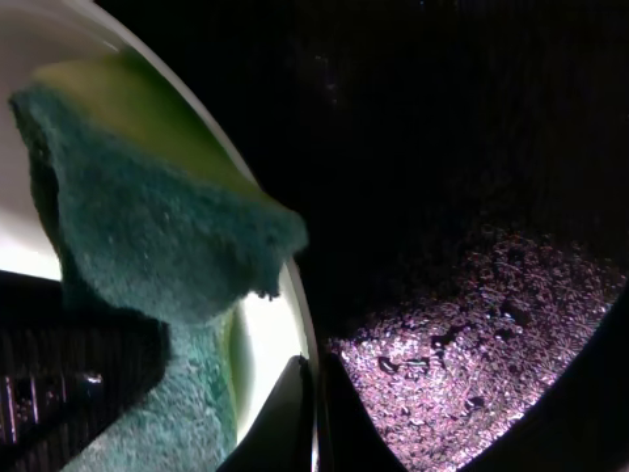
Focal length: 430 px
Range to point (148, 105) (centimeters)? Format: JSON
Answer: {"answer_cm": 8.6}
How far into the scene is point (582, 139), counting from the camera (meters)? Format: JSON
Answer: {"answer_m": 0.079}
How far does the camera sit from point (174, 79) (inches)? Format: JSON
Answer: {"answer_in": 3.6}
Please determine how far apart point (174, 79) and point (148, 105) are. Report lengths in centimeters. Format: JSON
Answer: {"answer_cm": 1.0}
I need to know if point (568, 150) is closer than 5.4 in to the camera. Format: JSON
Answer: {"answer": true}
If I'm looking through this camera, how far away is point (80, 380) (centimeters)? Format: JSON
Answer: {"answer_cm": 8.4}
